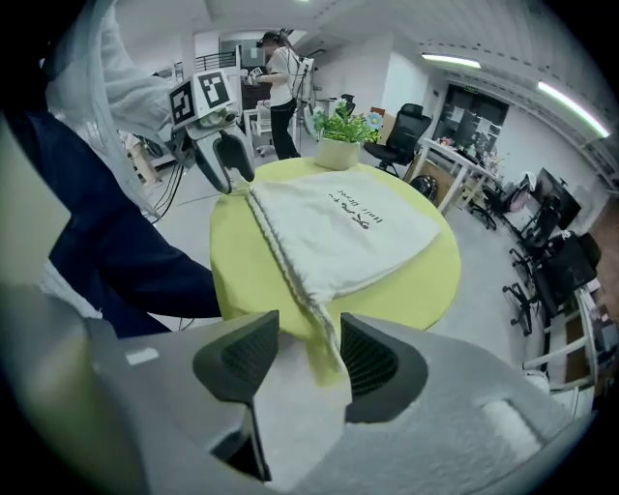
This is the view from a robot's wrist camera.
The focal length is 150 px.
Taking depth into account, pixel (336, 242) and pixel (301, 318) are 9.9 cm apart.
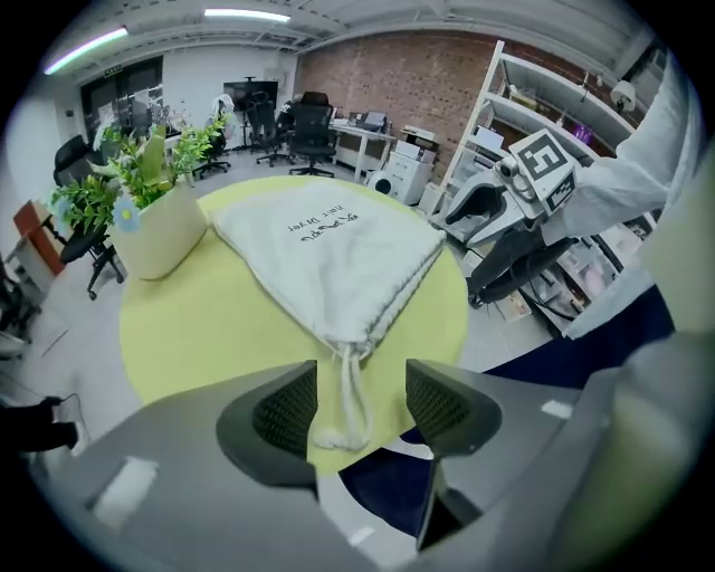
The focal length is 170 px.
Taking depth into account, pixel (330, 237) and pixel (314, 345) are 13.0 cm apart.
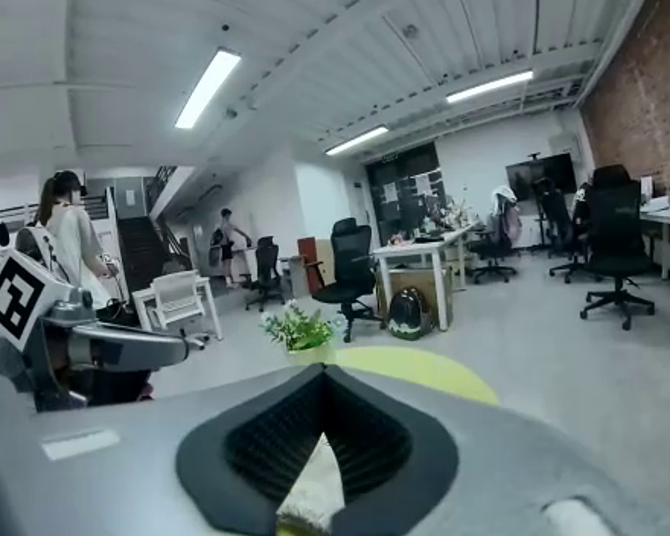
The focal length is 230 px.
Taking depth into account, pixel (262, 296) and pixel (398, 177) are 395.0 cm apart.
